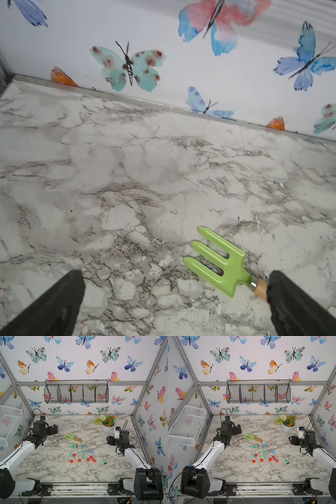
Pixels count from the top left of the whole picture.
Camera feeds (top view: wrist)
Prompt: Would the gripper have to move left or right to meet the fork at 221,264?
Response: It's right for the fork at 221,264.

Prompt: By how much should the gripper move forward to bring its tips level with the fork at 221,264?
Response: 0.142 m or so.

